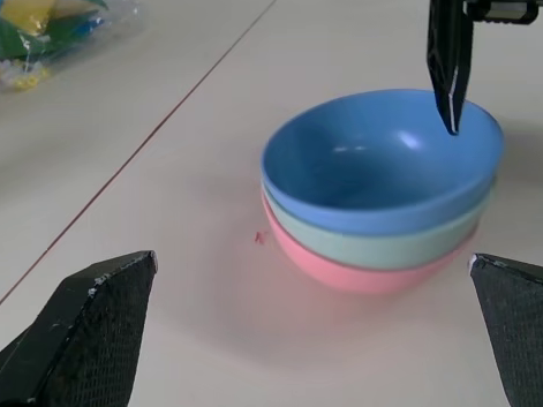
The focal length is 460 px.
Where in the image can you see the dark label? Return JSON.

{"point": null}

Find the green bowl. Give the pixel, then the depth in centimetres. Return JSON.

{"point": [390, 242], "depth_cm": 21.4}

quick q: the point at [271, 197] under 53 centimeters from the cam? Return JSON.

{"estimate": true}

Point to the pink bowl, then give the depth in centimetres. Return JSON.

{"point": [344, 270], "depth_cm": 23.0}

